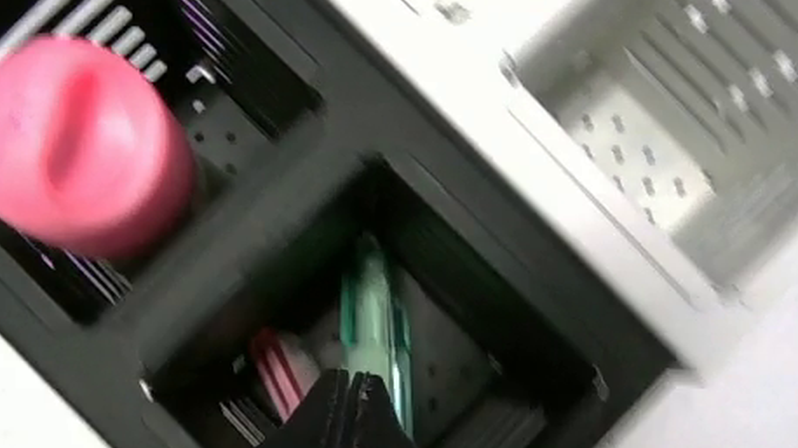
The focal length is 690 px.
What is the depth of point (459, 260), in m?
0.182
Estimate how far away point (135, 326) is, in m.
0.155
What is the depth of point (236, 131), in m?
0.270
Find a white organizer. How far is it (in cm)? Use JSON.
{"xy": [697, 70], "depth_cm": 22.9}
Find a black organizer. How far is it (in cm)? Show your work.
Position in the image: (317, 147)
Opposite edges: (69, 400), (398, 76)
Apparent size = sqrt((398 - 69)^2 + (400 - 76)^2) = 462 px
Physical size ≈ 10.7 cm
Distance = focal length * physical size / apparent size = 690 * 10.7 / 462 = 16.0 cm
